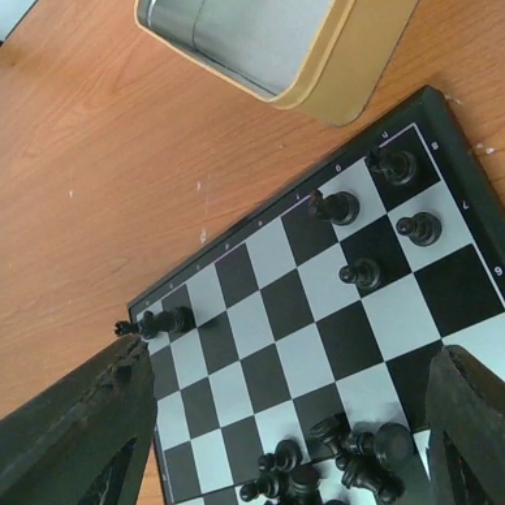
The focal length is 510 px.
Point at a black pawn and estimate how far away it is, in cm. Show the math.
Pixel: (423, 228)
Edge pixels: (418, 212), (418, 245)
Size in pixels = 245 − 212 = 33 px
Physical size ≈ 1.5 cm
Distance = focal length × physical size / size in pixels = 510 × 1.5 / 33 = 23.2 cm
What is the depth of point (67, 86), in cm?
55.4
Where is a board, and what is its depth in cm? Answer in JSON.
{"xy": [293, 348], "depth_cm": 27.7}
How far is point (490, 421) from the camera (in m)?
0.07
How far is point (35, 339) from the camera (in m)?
0.53
